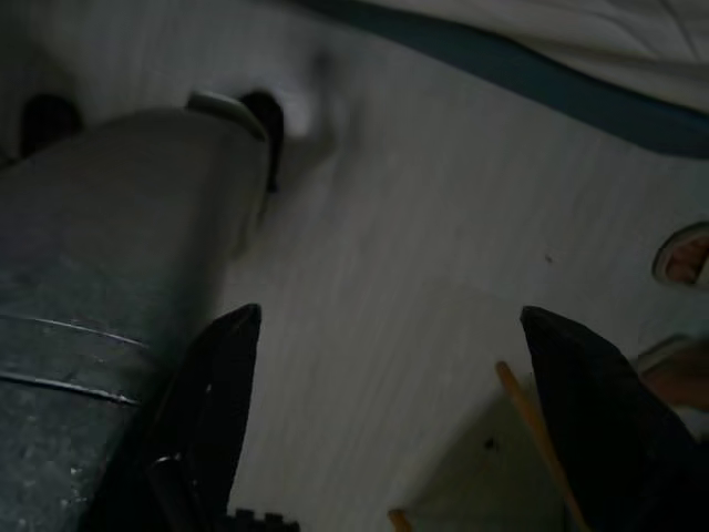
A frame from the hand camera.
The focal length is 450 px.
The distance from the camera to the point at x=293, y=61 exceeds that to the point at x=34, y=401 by 47.2 centimetres.
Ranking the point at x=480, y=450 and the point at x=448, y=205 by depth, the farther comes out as the point at x=480, y=450.
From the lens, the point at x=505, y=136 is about 63.5 centimetres away.
